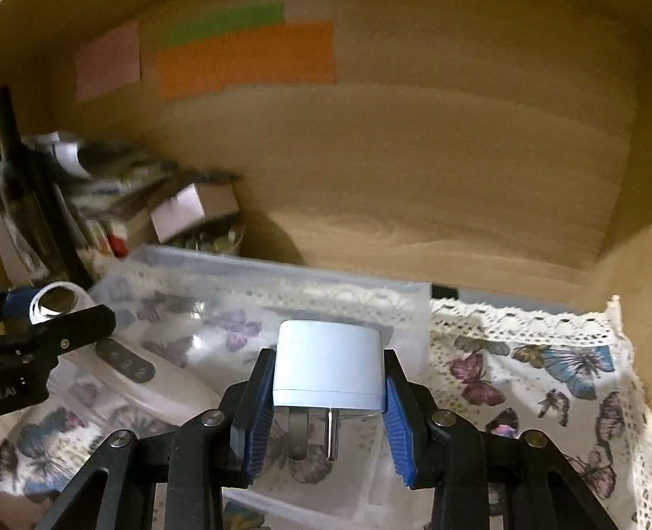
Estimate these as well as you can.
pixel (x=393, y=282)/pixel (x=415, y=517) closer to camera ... Pixel (x=415, y=517)
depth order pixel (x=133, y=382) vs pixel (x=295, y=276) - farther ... Pixel (x=295, y=276)
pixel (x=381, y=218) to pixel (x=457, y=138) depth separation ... 7 cm
